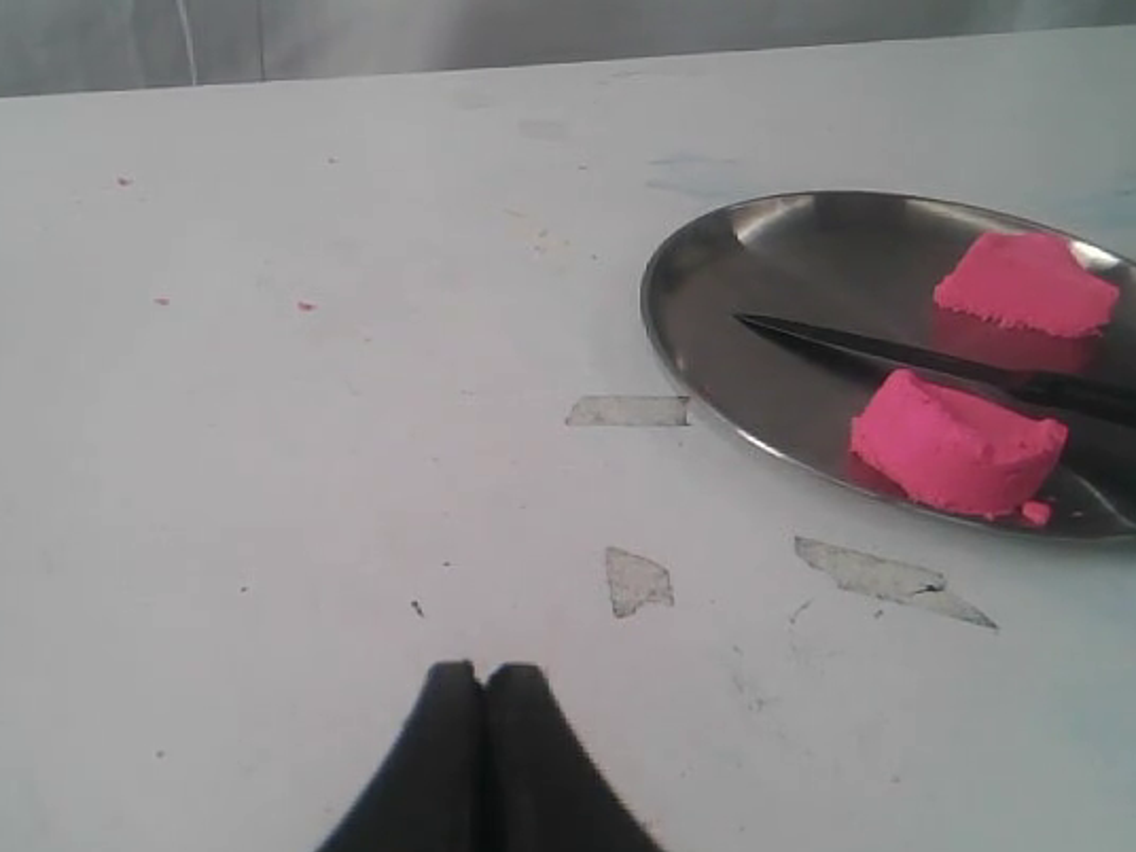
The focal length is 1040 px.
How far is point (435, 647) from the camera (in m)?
0.319
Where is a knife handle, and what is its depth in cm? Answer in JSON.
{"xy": [1117, 403], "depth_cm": 40.0}
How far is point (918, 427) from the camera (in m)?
0.378
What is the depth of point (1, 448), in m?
0.383
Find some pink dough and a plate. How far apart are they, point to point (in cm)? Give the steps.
Pink dough: at (956, 450), depth ≈ 36.8 cm
Plate: at (844, 259), depth ≈ 51.2 cm
Difference across the image ≈ 9.5 cm
Depth difference = 51.2 - 36.8 = 14.4 cm
Distance = √(difference across the image² + depth difference²) = √(9.5² + 14.4²) = 17.3 cm
